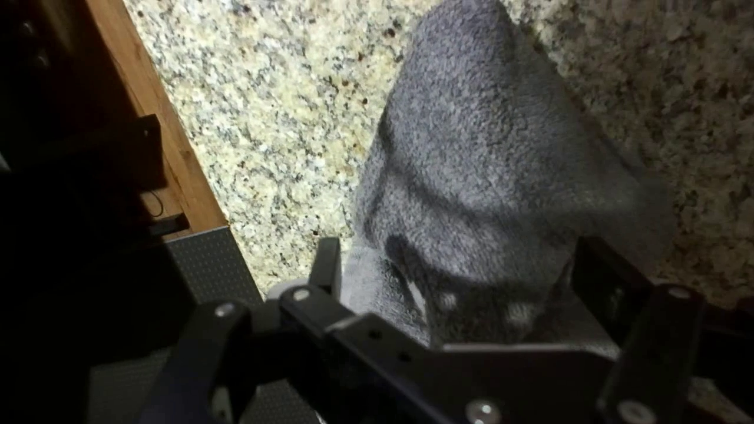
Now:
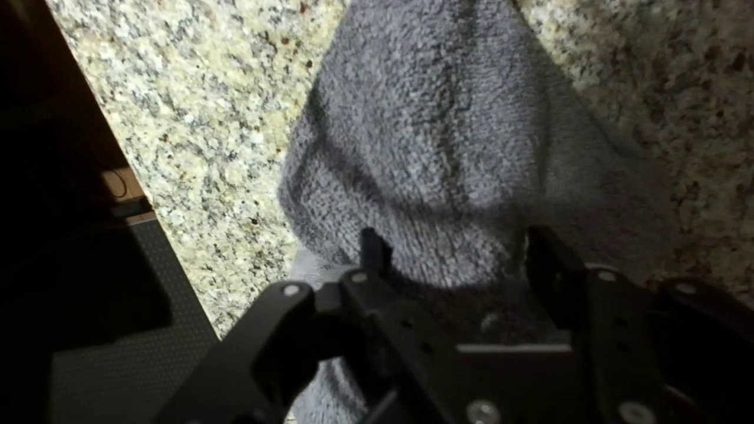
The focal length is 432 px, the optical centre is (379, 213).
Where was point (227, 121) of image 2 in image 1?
[295, 149]
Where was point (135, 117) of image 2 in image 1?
[218, 148]
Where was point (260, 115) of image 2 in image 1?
[322, 144]
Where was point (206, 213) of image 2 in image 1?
[274, 226]
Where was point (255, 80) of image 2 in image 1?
[320, 115]
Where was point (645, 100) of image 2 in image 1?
[646, 124]
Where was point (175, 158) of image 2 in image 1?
[250, 180]
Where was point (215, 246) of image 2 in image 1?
[281, 255]
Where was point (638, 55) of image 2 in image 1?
[638, 87]
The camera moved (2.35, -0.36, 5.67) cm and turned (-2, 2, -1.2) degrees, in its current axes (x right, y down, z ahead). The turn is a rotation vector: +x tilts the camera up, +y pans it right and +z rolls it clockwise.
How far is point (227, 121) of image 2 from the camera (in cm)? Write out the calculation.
In image 1: (295, 149)
Lens distortion: small
Without the rotation = (295, 149) rotated by (2, -2, 1.2) degrees = (280, 131)
Shift in x = 280 − 227 = 53 px
Pixels from centre = 280 − 379 = -99 px
Depth = (focal length × move right − pixels from centre × move ahead) ÷ shift = (432 × 2.35 − (-99) × 5.67) ÷ 53 = (1015.2 − (-561.33)) ÷ 53 = 1576.53 ÷ 53 = 29.7 cm
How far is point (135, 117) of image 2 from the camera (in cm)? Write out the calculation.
In image 1: (218, 148)
Lens distortion: small
Without the rotation = (218, 148) rotated by (2, -2, 1.2) degrees = (201, 128)
Shift in x = 201 − 135 = 66 px
Pixels from centre = 201 − 379 = -178 px
Depth = (focal length × move right − pixels from centre × move ahead) ÷ shift = (432 × 2.35 − (-178) × 5.67) ÷ 66 = (1015.2 − (-1009.26)) ÷ 66 = 2024.46 ÷ 66 = 30.7 cm
